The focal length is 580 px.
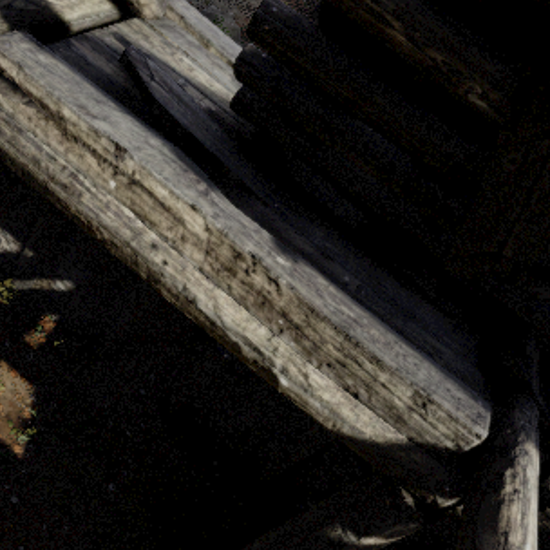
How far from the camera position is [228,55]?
19.5 ft

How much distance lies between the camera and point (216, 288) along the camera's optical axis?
414cm

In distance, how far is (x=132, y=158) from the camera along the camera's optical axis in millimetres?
3895

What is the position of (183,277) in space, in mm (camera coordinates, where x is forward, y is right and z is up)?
(4140, -678, -32)

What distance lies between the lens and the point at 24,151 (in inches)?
161

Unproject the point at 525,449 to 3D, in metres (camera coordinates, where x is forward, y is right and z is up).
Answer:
(4.16, 1.63, -1.19)

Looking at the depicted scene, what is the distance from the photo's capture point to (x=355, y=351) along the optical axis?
398 cm

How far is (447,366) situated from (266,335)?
54.6 inches

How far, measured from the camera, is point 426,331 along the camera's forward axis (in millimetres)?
4681

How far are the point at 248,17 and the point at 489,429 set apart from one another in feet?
69.9

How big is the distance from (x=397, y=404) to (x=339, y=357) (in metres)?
0.51

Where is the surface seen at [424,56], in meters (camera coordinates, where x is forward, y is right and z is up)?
(2.44, 0.55, 0.83)

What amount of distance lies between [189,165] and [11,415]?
5.45 meters

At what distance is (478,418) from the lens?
4140 millimetres

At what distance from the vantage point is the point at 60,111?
3.90m

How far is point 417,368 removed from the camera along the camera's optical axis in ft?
13.5
